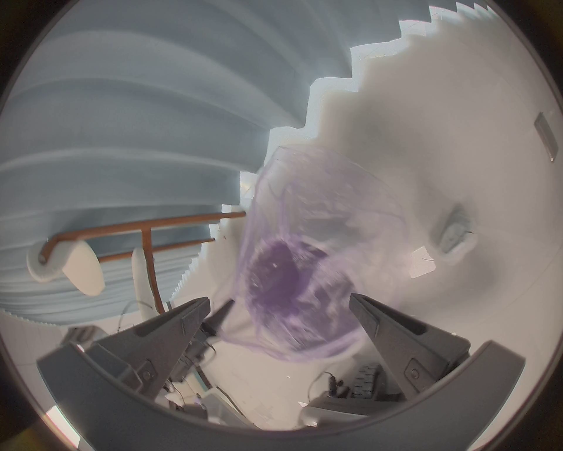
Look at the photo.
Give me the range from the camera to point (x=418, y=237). 270 mm
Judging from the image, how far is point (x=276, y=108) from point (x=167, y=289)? 2095 mm
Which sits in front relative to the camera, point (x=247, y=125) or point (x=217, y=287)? point (x=247, y=125)
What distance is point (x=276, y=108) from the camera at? 316 mm
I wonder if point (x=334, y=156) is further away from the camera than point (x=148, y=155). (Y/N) Y
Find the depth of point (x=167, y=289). 1499 mm
